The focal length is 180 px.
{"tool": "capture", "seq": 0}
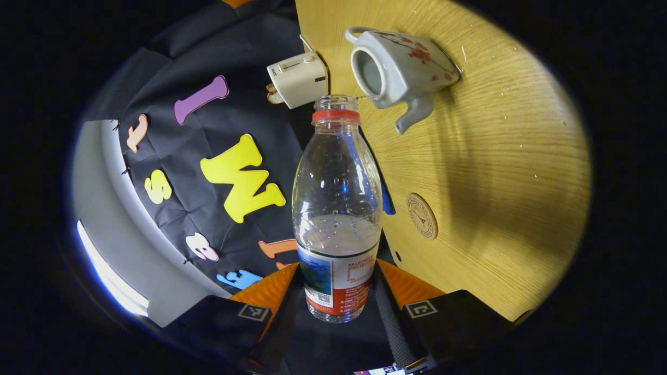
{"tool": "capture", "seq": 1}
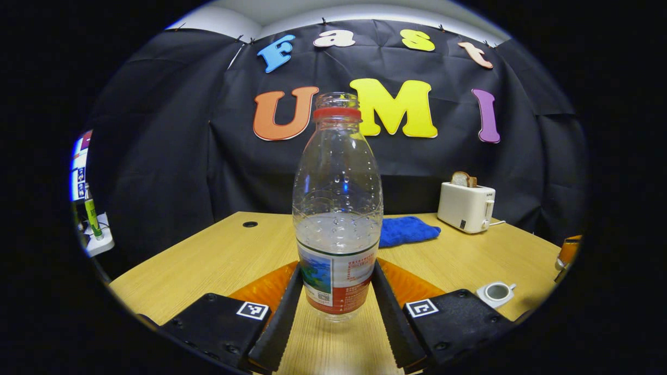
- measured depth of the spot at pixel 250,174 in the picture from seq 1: 67 cm
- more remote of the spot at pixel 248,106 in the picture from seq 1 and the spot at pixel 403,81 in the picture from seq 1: the spot at pixel 248,106 in the picture from seq 1
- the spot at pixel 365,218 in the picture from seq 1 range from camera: 10 cm
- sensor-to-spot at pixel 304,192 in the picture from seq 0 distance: 10 cm
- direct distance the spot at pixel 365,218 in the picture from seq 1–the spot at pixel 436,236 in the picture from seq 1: 42 cm
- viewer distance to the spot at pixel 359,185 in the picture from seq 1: 10 cm
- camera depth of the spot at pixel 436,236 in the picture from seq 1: 40 cm
